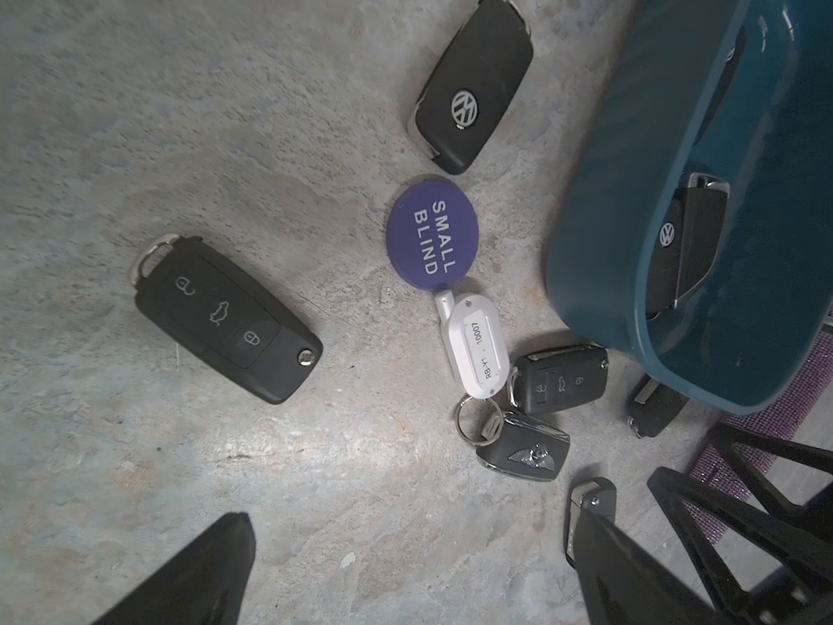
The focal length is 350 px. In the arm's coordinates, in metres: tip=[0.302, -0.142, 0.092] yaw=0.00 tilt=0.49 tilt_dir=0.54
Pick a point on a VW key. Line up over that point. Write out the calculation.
VW key: pixel (471, 87)
Spot straight below the gripper: (345, 404)
Offset right in the picture ≈ 0.053 m
Offset up in the picture ≈ 0.127 m
Picture right, in the arm's axes = (cos(yaw), sin(yaw)) = (cos(0.00), sin(0.00)) = (1.000, 0.000)
Picture up, in the arm's axes = (-sin(yaw), cos(yaw)) = (0.000, 1.000)
Move = offset right × picture right + offset up × picture up = 0.053 × (1.000, 0.000) + 0.127 × (0.000, 1.000) = (0.053, 0.127) m
Goal = tip + move = (0.302, -0.142) + (0.053, 0.127) = (0.355, -0.015) m
Length of the move = √(0.053² + 0.127²) = 0.138 m
Lined up already (within 0.02 m)? 0.138 ≥ 0.02, so no
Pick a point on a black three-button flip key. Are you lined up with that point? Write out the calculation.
Black three-button flip key: pixel (229, 319)
Spot straight below the gripper: (345, 404)
Offset right in the picture ≈ -0.044 m
Offset up in the picture ≈ 0.045 m
Picture right, in the arm's axes = (cos(yaw), sin(yaw)) = (cos(0.00), sin(0.00)) = (1.000, 0.000)
Picture up, in the arm's axes = (-sin(yaw), cos(yaw)) = (0.000, 1.000)
Move = offset right × picture right + offset up × picture up = -0.044 × (1.000, 0.000) + 0.045 × (0.000, 1.000) = (-0.044, 0.045) m
Goal = tip + move = (0.302, -0.142) + (-0.044, 0.045) = (0.258, -0.097) m
Length of the move = √((-0.044)² + 0.045²) = 0.063 m
Lined up (within 0.02 m)? 0.063 ≥ 0.02, so no
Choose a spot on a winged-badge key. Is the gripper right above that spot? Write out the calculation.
Winged-badge key: pixel (527, 456)
Spot straight below the gripper: (345, 404)
Offset right in the picture ≈ 0.096 m
Offset up in the picture ≈ -0.040 m
Picture right, in the arm's axes = (cos(yaw), sin(yaw)) = (cos(0.00), sin(0.00)) = (1.000, 0.000)
Picture up, in the arm's axes = (-sin(yaw), cos(yaw)) = (0.000, 1.000)
Move = offset right × picture right + offset up × picture up = 0.096 × (1.000, 0.000) + (-0.040) × (0.000, 1.000) = (0.096, -0.040) m
Goal = tip + move = (0.302, -0.142) + (0.096, -0.040) = (0.398, -0.182) m
Length of the move = √(0.096² + (-0.040)²) = 0.104 m
Lined up (within 0.02 m)? 0.104 ≥ 0.02, so no
